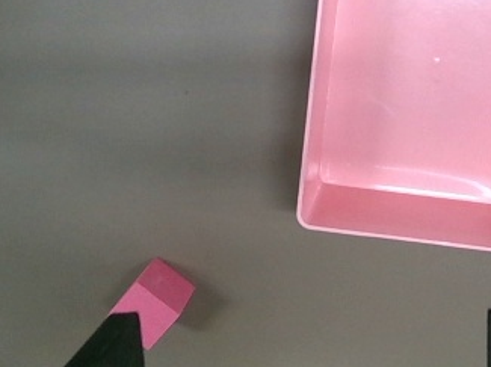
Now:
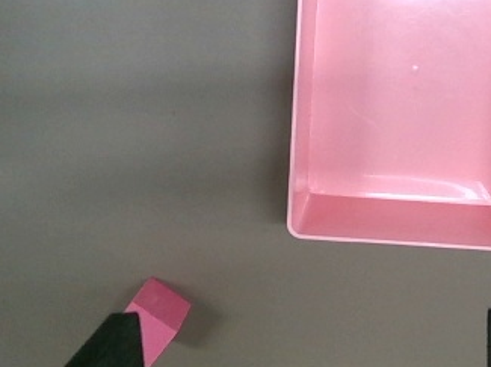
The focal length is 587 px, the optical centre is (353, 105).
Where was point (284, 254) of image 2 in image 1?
[292, 243]
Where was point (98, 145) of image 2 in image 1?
[109, 122]
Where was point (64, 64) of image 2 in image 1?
[78, 37]
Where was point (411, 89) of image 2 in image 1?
[432, 82]
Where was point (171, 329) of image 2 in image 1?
[174, 312]
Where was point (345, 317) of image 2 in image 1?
[350, 310]
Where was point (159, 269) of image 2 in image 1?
[165, 250]
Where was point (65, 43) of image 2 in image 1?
[80, 15]
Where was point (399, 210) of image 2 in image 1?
[412, 205]
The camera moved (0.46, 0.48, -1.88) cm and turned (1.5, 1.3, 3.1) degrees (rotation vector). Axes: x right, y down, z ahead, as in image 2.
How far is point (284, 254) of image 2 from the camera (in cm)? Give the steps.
In image 1: (292, 243)
Lens distortion: small
Without the rotation = (292, 243) rotated by (-1.5, -1.3, -3.1) degrees = (286, 263)
Shift in y = 263 − 254 = 9 px, too small to triangulate
Estimated depth ≈ 68.7 cm
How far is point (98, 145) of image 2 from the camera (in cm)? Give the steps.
In image 1: (109, 122)
Lens distortion: small
Without the rotation = (109, 122) rotated by (-1.5, -1.3, -3.1) degrees = (95, 151)
Shift in y = 151 − 145 = 6 px, too small to triangulate
Estimated depth ≈ 66.2 cm
